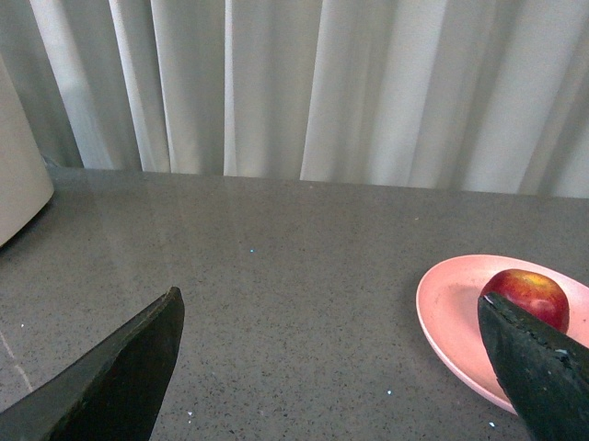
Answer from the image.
How far the fingers are from the plate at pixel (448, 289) (cm)?
=> 40.0
In order to align with the apple, should the arm translate left or right?
=> right
